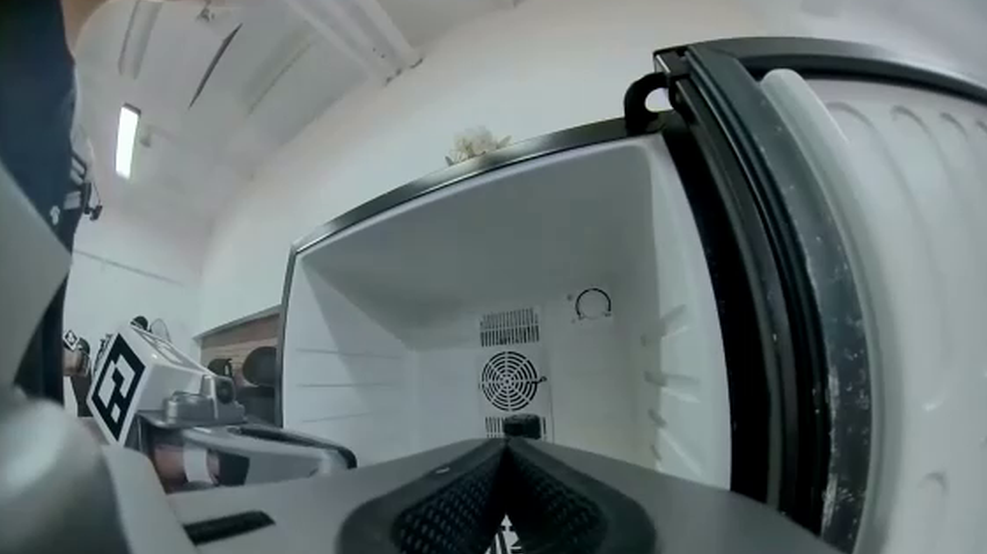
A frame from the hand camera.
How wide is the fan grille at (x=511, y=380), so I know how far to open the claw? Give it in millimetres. 82 millimetres
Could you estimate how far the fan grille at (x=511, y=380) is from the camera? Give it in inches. 14.3 inches
